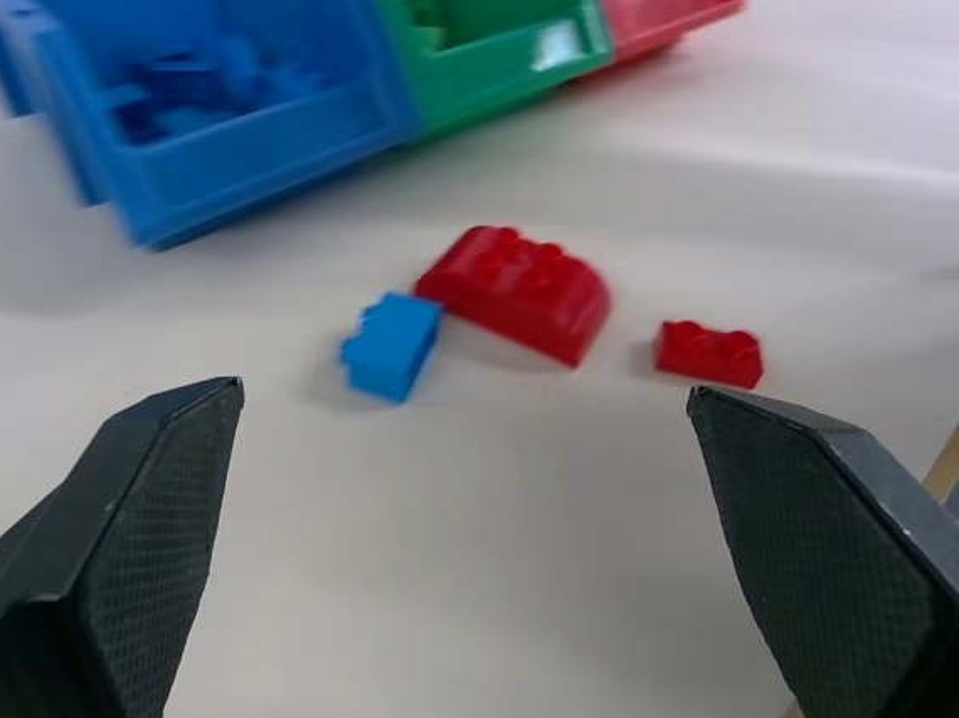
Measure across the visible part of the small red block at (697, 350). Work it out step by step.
Actual span ≈ 3.2 cm
Opposite edges: (656, 342), (762, 363)
Span in the image = √((762 - 656)² + (363 - 342)²) = 108 px
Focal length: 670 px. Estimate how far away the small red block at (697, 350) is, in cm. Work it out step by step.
Depth = focal length × actual span / span in the image = 670 × 3.2 / 108 = 19.9 cm
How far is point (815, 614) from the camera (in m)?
0.07
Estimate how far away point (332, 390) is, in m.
0.21
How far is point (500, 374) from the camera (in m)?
0.21
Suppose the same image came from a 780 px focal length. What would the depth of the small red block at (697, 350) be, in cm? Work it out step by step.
Depth = focal length × actual span / span in the image = 780 × 3.2 / 108 = 23.1 cm
